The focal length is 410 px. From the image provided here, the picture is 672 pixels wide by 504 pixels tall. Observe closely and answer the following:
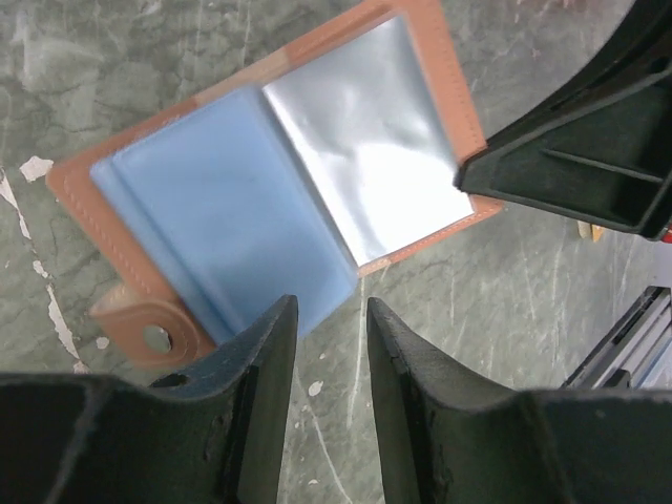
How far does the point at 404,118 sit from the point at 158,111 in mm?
93

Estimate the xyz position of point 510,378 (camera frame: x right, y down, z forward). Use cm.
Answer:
(13.2, 9.3, 30.8)

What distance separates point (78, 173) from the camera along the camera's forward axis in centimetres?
13.0

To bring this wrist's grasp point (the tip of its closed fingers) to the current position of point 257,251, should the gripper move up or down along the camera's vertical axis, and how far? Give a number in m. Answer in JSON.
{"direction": "up", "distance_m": 0.020}

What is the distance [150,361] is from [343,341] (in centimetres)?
9.2

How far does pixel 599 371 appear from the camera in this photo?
41.9 cm

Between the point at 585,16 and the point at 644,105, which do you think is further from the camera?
the point at 585,16

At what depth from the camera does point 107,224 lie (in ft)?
0.440

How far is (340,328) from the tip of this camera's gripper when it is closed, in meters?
0.058

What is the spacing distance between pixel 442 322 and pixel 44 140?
0.216m

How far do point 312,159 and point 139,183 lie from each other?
64mm

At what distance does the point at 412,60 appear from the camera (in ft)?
0.503

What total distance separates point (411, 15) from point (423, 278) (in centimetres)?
13.9

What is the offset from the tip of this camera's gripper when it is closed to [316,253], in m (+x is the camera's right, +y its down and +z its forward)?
(-0.009, -0.019, 0.015)

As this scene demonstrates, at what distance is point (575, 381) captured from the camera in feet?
1.259

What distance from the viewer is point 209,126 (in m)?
0.137

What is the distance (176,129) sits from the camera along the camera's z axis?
0.437 ft

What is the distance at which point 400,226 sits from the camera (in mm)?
180

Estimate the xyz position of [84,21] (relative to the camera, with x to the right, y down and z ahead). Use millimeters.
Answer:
(-82, -76, 133)

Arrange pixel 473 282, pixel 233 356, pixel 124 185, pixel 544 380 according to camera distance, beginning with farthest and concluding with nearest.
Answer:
pixel 544 380, pixel 473 282, pixel 124 185, pixel 233 356

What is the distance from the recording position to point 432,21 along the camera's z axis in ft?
0.497

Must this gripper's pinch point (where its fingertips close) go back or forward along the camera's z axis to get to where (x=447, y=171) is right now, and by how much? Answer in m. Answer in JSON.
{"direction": "forward", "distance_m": 0.025}

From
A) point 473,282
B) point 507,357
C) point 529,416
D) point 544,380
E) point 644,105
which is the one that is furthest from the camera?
point 544,380

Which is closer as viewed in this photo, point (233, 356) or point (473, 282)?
point (233, 356)

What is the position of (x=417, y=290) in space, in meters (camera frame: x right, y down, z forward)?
(0.048, 0.021, 0.238)

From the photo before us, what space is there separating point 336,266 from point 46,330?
103 millimetres

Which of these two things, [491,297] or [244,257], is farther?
[491,297]
